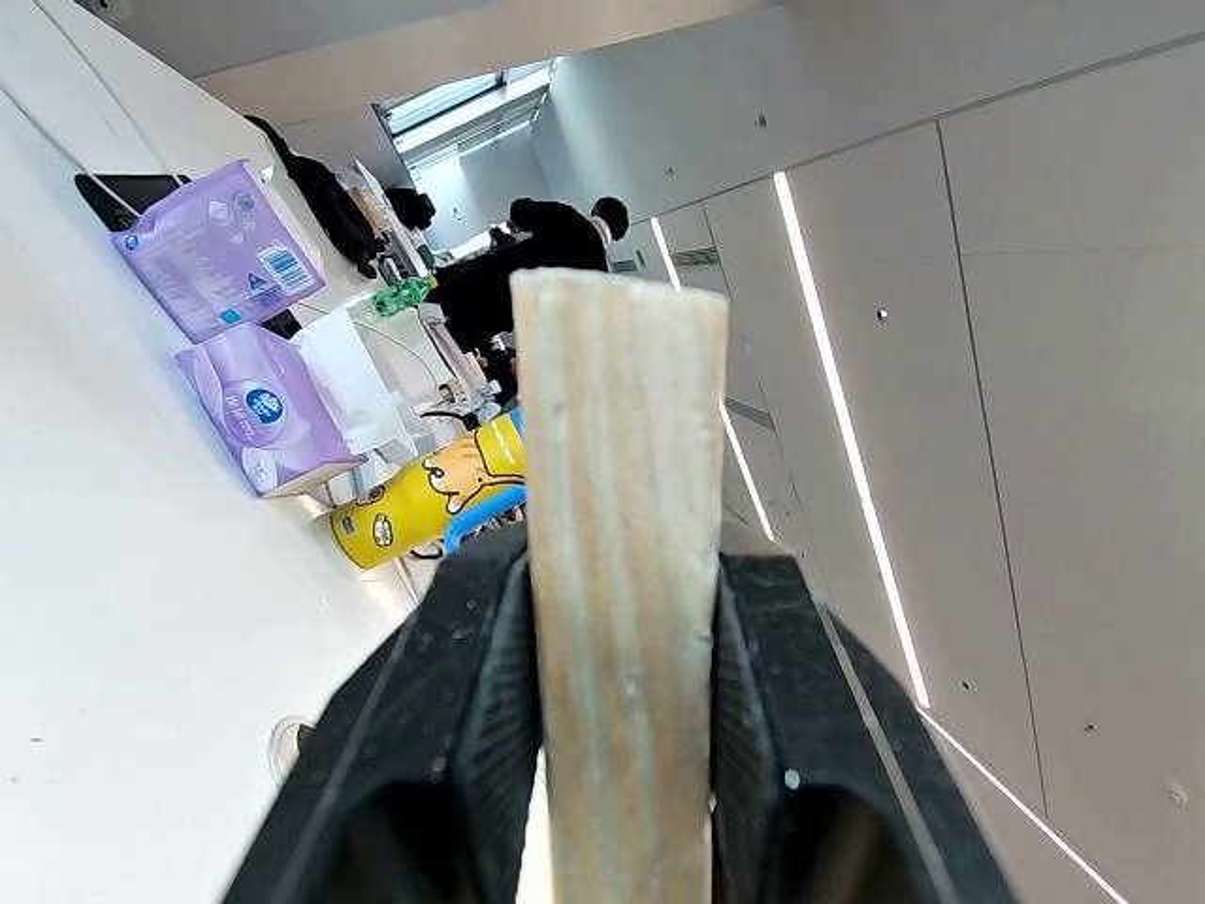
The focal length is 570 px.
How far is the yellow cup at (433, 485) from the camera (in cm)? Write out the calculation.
Real size: about 6.5 cm
Opposite edges: (417, 460), (454, 519)
Apparent size = sqrt((454 - 417)^2 + (519 - 460)^2) = 70 px
Depth = focal length * real size / apparent size = 570 * 6.5 / 70 = 52.9 cm
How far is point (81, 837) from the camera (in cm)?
19.4
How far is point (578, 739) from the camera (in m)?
0.07
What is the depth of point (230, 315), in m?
0.45
